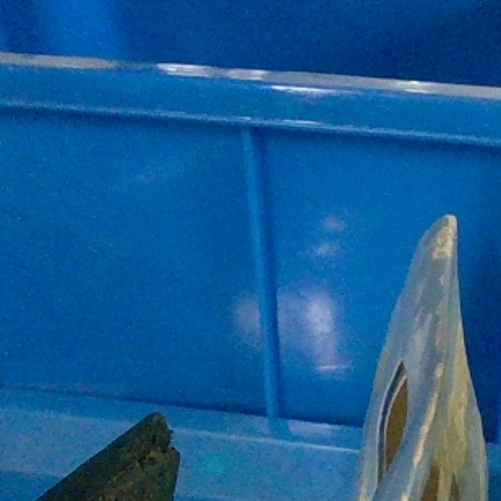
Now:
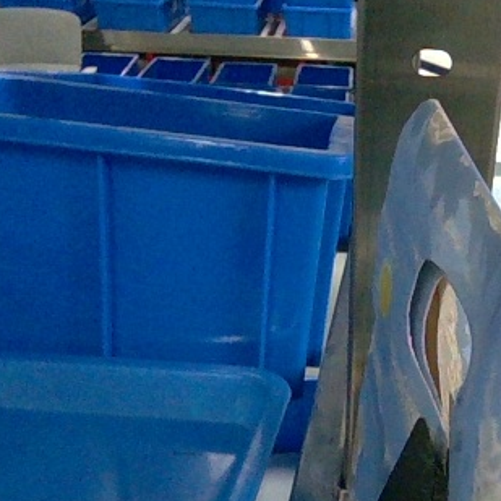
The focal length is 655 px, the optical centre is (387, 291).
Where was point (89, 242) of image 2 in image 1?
[239, 260]
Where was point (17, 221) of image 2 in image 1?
[127, 229]
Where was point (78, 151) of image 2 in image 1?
[212, 120]
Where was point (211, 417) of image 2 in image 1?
out of view
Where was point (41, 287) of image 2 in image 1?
[173, 320]
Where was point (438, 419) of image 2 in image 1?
on the gripper
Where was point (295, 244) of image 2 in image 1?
out of view
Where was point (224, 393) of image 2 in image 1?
hidden
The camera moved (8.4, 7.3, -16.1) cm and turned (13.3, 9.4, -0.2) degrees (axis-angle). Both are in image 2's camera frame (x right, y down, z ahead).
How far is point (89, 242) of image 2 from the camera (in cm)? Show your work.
Match in image 1: (239, 260)
Lens distortion: small
With the camera's turn undone = (239, 260) rotated by (-13.3, -9.4, 0.2) degrees = (116, 416)
Disparity in y = 416 - 242 = 174 px
Pixels from centre = 416 - 291 = 125 px
Depth = (focal length · move down - pixels from centre · move ahead) / disparity = (655 · 7.3 - 125 · (-16.1)) / 174 = (4781.5 - (-2012.5)) / 174 = 6794 / 174 = 39.0 cm
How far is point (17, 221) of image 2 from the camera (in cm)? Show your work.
Match in image 1: (127, 229)
Lens distortion: too large to triangulate
Depth by eye ≈ 38.8 cm
